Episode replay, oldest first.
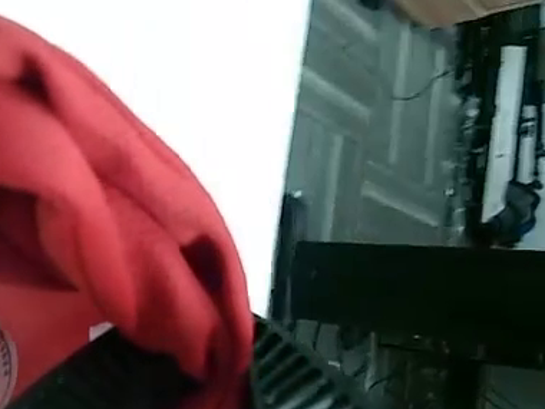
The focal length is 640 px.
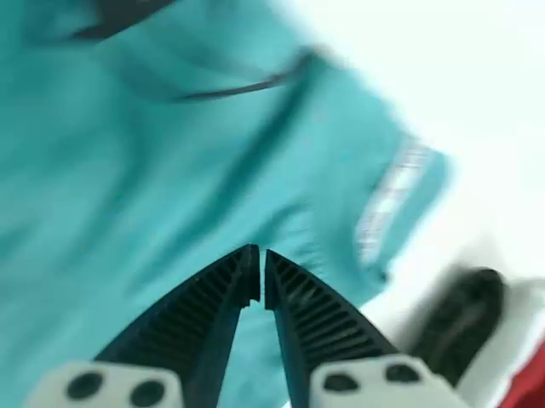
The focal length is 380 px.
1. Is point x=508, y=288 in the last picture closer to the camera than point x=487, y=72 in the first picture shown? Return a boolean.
true
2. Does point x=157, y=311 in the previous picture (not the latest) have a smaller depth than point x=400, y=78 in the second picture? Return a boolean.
true
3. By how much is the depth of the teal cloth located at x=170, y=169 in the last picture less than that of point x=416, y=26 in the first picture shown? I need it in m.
1.8 m
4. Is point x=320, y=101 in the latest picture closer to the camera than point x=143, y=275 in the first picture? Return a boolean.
false
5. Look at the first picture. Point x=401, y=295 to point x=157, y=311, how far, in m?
approximately 1.2 m
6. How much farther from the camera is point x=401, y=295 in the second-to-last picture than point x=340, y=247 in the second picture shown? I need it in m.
1.1 m
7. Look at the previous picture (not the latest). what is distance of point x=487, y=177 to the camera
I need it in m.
approximately 2.1 m
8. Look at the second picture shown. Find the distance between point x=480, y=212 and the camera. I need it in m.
approximately 0.2 m
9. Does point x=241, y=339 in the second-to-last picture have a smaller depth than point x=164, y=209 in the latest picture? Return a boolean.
true
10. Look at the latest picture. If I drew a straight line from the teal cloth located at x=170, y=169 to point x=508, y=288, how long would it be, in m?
approximately 0.2 m
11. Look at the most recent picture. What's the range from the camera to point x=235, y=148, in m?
approximately 0.2 m
